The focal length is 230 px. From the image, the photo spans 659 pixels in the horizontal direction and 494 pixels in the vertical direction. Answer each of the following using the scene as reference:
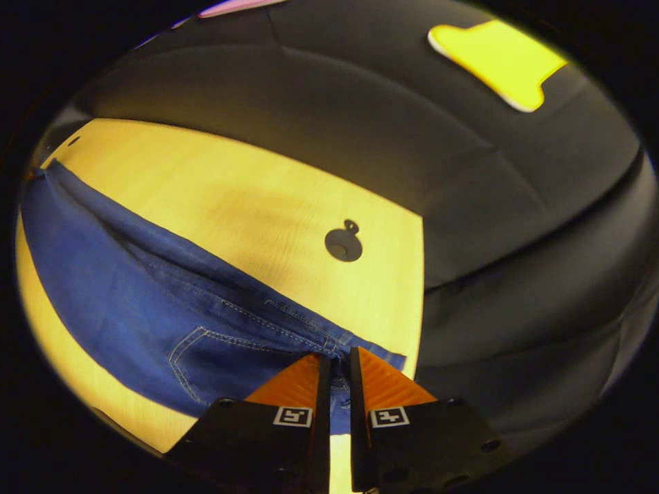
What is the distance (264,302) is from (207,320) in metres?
0.046

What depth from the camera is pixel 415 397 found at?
0.068 metres

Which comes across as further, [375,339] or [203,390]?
[375,339]

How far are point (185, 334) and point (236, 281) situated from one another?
6.3 centimetres

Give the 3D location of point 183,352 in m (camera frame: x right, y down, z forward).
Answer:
(-0.103, 0.081, 0.110)

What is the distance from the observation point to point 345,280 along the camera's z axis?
0.216 metres

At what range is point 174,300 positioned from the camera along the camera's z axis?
126 millimetres

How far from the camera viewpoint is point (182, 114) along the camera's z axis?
0.684 feet

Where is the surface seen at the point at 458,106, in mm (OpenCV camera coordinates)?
(136, -174, 157)

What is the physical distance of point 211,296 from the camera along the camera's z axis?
13.7 cm

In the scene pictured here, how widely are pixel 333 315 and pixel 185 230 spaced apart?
0.169 m

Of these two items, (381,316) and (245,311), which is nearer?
(245,311)

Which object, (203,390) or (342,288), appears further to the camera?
(342,288)

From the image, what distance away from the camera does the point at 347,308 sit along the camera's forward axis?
19.7 centimetres

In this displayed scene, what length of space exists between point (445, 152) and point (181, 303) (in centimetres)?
32.3

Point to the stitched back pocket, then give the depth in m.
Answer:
[220,357], 0.119 m

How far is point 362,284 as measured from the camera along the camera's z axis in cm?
22.1

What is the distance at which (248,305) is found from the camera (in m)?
0.144

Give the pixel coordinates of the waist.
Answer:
[337, 350]
